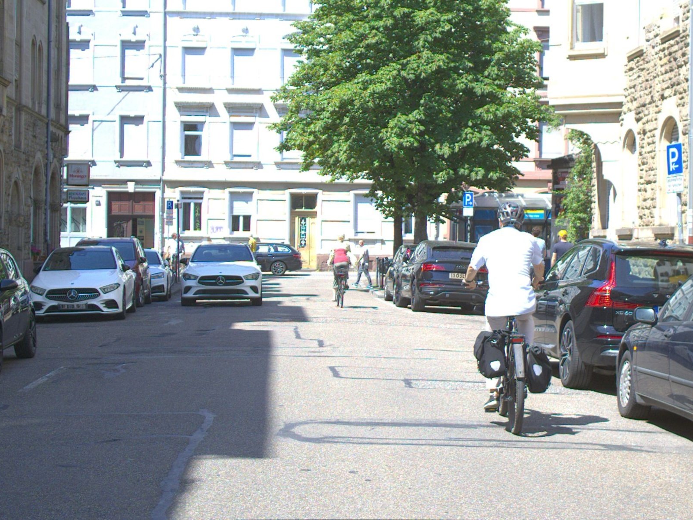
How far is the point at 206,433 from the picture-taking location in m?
11.5

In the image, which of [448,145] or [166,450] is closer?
[166,450]

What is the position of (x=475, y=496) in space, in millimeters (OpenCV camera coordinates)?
(771, 1404, 8878)

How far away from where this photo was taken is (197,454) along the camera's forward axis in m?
10.5

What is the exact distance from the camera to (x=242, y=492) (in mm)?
8800

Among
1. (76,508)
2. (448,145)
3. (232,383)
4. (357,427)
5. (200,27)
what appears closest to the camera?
(76,508)

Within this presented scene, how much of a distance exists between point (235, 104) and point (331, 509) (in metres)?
63.9

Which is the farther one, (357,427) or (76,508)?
(357,427)

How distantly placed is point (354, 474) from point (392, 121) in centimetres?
3370

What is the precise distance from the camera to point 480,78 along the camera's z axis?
42299 millimetres

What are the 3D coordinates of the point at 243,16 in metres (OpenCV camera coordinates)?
(-4.97, -11.65, 71.36)

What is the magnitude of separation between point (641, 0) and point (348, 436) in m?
21.8

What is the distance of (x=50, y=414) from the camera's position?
1283cm

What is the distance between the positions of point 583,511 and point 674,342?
3.78m

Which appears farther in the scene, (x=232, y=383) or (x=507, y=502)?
(x=232, y=383)

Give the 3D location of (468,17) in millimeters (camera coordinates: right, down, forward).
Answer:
(3462, -6823, 42081)

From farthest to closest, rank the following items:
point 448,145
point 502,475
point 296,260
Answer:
point 296,260 → point 448,145 → point 502,475

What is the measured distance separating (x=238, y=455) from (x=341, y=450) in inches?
29.4

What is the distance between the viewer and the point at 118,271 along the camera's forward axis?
28559 millimetres

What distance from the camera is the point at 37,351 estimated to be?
62.7ft

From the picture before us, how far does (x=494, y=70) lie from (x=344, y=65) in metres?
6.03

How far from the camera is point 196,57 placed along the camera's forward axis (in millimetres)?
71393

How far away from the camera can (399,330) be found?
24928mm
